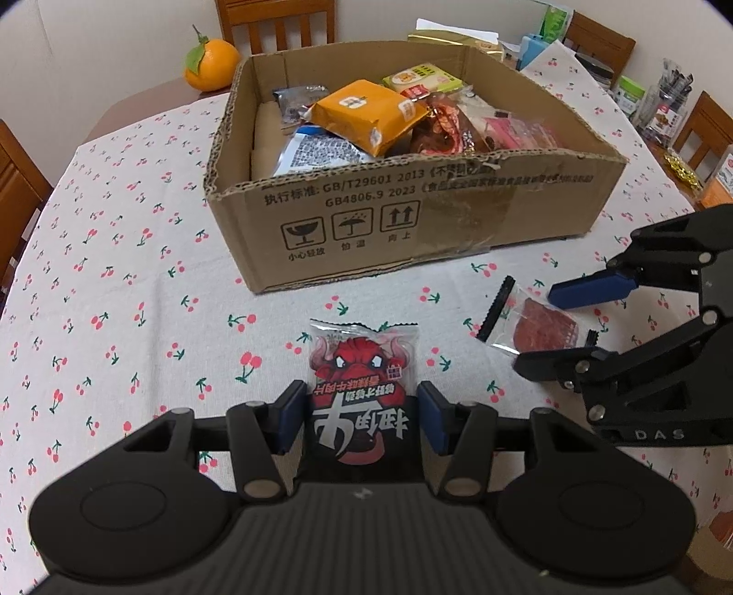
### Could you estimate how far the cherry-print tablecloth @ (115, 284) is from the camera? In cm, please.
19.8 cm.

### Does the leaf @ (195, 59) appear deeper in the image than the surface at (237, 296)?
Yes.

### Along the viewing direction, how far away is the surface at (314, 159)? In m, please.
0.217 m.

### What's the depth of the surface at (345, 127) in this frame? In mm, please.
211 mm.

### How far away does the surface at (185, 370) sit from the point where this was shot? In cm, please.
16.8 cm.

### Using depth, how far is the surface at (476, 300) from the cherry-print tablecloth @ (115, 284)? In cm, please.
24.4 cm.

